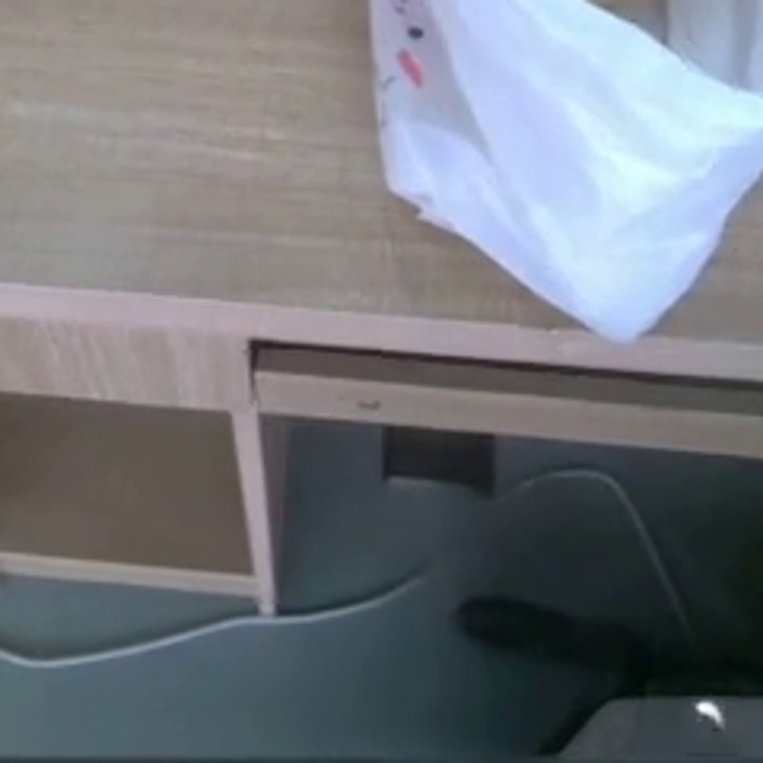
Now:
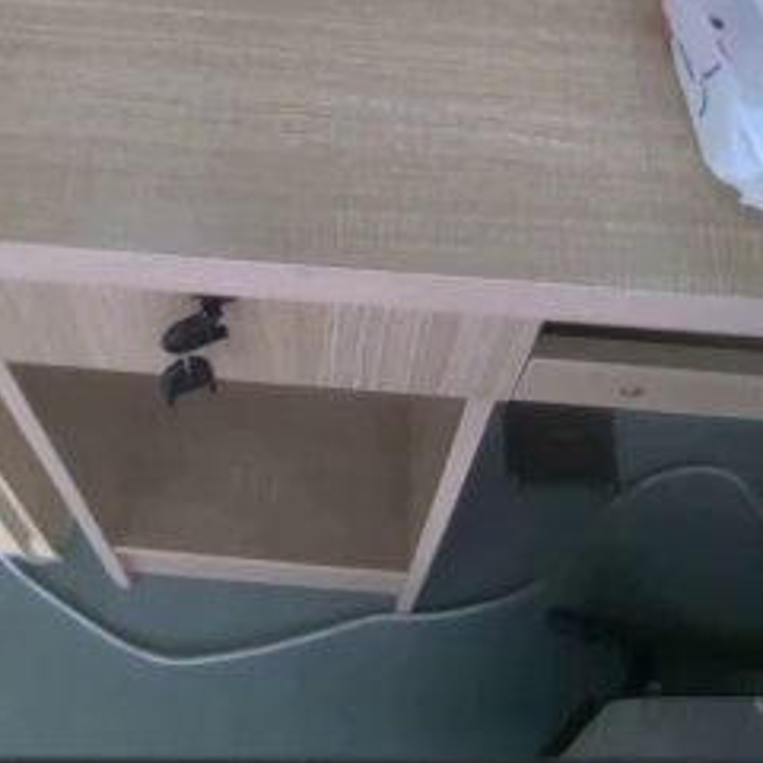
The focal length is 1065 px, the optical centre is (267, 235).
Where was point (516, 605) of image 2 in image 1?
[382, 609]
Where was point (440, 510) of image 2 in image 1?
[257, 516]
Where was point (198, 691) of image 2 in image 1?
[58, 692]
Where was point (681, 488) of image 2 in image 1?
[557, 492]
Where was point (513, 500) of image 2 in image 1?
[386, 503]
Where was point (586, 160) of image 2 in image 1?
[273, 172]
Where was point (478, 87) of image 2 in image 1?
[178, 97]
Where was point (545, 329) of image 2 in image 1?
[254, 345]
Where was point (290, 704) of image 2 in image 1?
[149, 706]
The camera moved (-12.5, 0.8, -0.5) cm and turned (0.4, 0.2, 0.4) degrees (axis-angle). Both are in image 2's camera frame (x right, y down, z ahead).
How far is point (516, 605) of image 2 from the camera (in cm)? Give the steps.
In image 1: (382, 609)
Lens distortion: small
Corrected for the turn = (382, 609) rotated by (-0.4, -0.2, -0.4) degrees = (381, 616)
Parallax in x = 381 - 516 = -135 px
Pixels from centre = 381 - 267 = 114 px
Depth = (focal length * move right - pixels from centre * move ahead) / parallax = (1065 * (-12.5) - 114 * (-0.5)) / (-135) = (-13312.5 - (-57)) / (-135) = -13255.5 / (-135) = 98.2 cm
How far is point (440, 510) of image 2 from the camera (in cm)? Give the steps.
In image 1: (257, 516)
Lens distortion: small
Corrected for the turn = (257, 516) rotated by (-0.4, -0.2, -0.4) degrees = (255, 524)
Parallax in x = 255 - 440 = -185 px
Pixels from centre = 255 - 267 = -12 px
Depth = (focal length * move right - pixels from centre * move ahead) / parallax = (1065 * (-12.5) - (-12) * (-0.5)) / (-185) = (-13312.5 - 6) / (-185) = -13318.5 / (-185) = 72.0 cm
